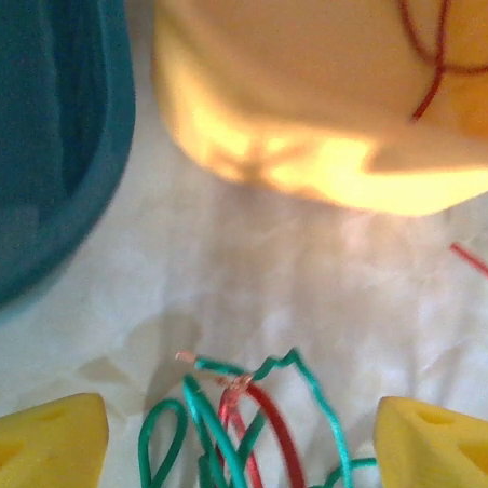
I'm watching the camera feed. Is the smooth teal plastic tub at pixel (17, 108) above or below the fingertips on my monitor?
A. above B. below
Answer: A
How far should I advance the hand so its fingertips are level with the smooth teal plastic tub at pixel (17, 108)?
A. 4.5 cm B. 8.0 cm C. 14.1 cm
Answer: B
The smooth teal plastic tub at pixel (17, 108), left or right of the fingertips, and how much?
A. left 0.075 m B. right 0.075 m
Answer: A
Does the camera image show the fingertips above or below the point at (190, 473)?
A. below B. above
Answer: B
